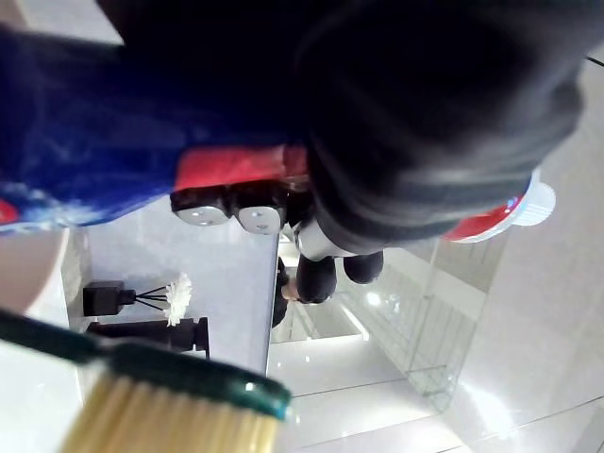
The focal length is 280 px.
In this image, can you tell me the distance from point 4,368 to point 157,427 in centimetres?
42.0

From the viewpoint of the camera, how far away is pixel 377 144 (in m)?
0.061

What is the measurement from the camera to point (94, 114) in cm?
7.2

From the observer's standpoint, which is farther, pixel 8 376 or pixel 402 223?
pixel 8 376

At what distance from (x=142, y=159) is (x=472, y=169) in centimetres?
8.1

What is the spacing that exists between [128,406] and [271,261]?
1.617 feet

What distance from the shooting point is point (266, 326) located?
0.606 m

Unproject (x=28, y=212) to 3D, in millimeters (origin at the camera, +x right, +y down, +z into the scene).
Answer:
(-75, -7, 76)

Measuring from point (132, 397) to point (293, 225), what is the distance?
0.071 metres

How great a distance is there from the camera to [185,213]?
0.093 metres

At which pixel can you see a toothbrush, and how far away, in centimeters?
(171, 397), 7.3 centimeters

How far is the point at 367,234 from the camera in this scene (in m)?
0.081

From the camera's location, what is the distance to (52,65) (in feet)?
0.226

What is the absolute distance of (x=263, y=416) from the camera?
0.079 meters

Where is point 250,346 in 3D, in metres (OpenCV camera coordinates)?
(-0.125, 0.225, 0.608)

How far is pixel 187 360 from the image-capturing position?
0.077 meters

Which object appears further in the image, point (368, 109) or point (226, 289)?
point (226, 289)

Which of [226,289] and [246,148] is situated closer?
[246,148]
